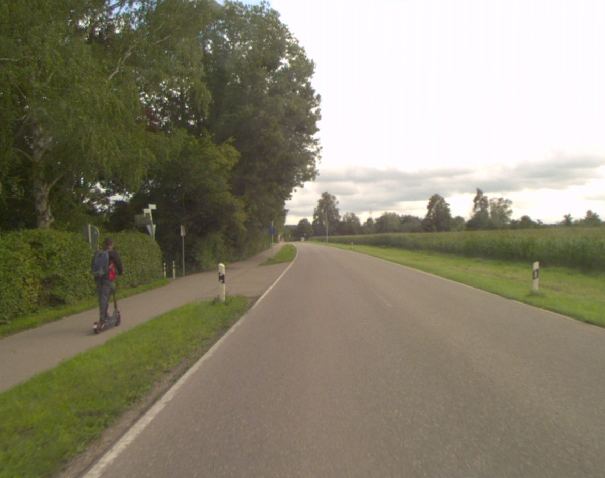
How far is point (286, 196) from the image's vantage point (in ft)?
148

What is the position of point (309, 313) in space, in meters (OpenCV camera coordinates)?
(0.17, 1.65, 10.43)

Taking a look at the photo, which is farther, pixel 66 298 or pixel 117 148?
pixel 117 148

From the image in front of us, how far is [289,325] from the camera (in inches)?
365

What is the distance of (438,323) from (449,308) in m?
1.88

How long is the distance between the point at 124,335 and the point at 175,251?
19307 millimetres

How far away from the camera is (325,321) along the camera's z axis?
363 inches

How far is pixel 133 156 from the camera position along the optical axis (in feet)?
60.9

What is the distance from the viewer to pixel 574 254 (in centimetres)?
2131

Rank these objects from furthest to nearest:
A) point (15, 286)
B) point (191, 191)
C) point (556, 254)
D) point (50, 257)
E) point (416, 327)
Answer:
point (191, 191) → point (556, 254) → point (50, 257) → point (15, 286) → point (416, 327)

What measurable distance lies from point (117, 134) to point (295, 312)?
896cm

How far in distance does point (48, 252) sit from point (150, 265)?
725cm

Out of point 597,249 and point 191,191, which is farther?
point 191,191

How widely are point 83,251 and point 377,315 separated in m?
10.2

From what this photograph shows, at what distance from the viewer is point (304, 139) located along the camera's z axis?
39545 millimetres

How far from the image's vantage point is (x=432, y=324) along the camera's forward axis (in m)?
8.63

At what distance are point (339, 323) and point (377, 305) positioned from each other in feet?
7.65

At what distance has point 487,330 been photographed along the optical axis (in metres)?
8.07

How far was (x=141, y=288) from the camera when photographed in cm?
1940

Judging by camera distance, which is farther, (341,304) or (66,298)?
(66,298)

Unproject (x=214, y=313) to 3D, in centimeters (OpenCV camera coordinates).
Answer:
(-199, 169, 1072)

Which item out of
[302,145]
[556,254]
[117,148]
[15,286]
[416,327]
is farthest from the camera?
[302,145]

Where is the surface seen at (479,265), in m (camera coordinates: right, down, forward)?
(9.88, 1.47, 25.88)
